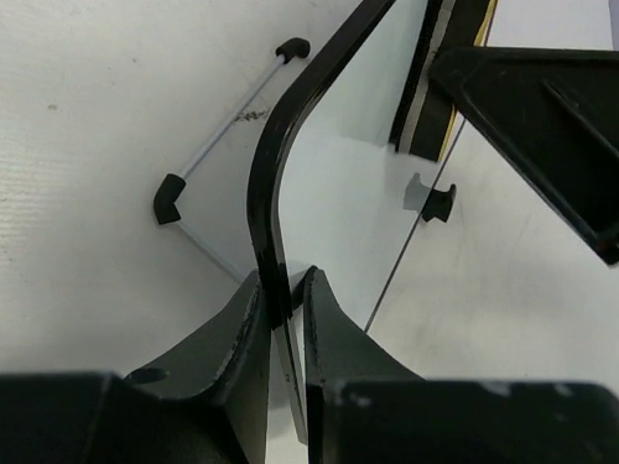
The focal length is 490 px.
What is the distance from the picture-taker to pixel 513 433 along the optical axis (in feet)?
0.10

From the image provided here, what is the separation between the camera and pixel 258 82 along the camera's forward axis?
29.3 centimetres

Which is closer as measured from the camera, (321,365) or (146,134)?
(321,365)

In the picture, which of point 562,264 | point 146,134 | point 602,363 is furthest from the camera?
point 602,363

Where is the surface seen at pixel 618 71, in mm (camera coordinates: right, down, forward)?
(102, -53, 159)

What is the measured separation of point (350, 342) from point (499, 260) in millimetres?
415

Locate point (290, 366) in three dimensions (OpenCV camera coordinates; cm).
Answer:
(-0.6, 4.0, 14.7)

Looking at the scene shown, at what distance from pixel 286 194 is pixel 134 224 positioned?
145 mm

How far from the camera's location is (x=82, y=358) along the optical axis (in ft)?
0.70

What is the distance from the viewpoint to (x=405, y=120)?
0.596 ft

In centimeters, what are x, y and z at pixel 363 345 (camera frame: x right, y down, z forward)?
(1.0, 2.0, 8.8)

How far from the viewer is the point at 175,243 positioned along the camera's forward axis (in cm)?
24.9

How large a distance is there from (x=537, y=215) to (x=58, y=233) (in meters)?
0.48

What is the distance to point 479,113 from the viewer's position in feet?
0.57

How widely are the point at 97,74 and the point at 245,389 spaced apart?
0.20 metres

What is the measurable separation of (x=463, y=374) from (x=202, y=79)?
313mm

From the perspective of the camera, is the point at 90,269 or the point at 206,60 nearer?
the point at 90,269

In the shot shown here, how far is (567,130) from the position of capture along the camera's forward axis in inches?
6.55

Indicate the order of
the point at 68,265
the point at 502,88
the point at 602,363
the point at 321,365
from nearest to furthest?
the point at 321,365 → the point at 502,88 → the point at 68,265 → the point at 602,363

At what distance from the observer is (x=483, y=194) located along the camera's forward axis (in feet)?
1.50

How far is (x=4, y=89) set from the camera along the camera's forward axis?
0.20 m

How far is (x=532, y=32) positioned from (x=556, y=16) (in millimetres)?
91

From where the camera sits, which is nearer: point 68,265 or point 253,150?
point 68,265
